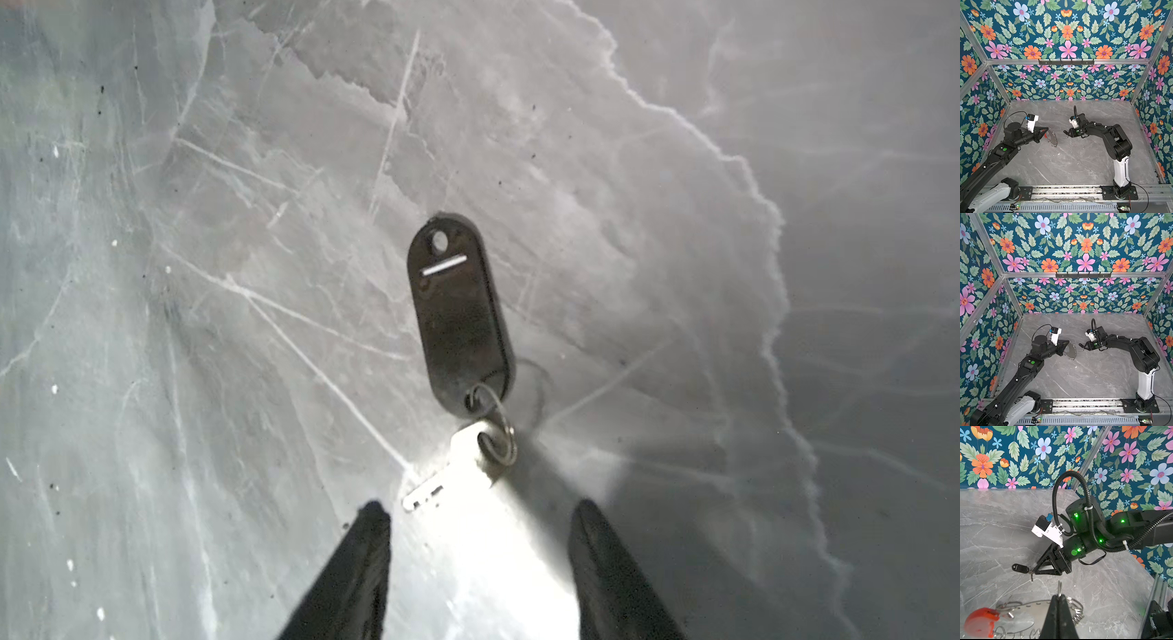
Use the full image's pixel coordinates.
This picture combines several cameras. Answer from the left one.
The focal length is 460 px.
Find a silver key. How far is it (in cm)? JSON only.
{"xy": [463, 464], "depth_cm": 11.8}
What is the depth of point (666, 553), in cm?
9.7
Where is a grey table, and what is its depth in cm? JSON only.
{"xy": [105, 219], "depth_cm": 19.8}
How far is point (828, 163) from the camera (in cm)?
8.9
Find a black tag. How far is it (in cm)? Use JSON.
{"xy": [458, 320], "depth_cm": 11.9}
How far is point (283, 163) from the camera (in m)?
0.153
